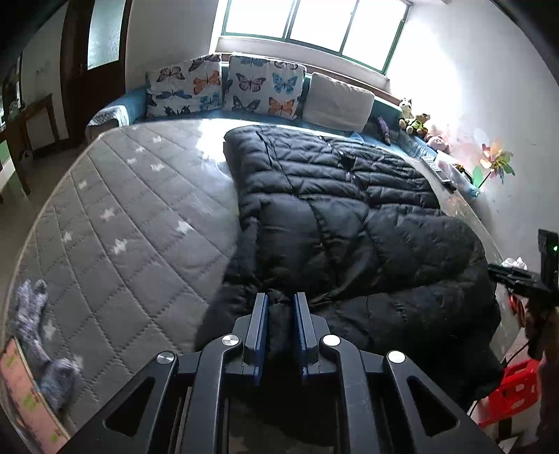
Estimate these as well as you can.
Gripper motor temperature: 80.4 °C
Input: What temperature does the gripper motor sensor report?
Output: 80.4 °C
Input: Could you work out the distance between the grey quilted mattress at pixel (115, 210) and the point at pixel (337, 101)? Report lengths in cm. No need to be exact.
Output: 181 cm.
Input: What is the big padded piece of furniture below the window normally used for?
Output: Sitting or lounging on
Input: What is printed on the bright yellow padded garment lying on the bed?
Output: The padded garment is black or dark navy, not bright yellow, and no print can be seen on it.
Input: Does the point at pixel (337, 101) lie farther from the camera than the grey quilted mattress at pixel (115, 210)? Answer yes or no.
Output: Yes.
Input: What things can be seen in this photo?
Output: A dark puffy garment on a grey quilted bed, a blue sofa with cushions, some soft toys, a window, a door, a red object and parts of black robot grippers.
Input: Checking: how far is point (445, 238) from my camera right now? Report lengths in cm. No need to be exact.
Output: 22 cm.
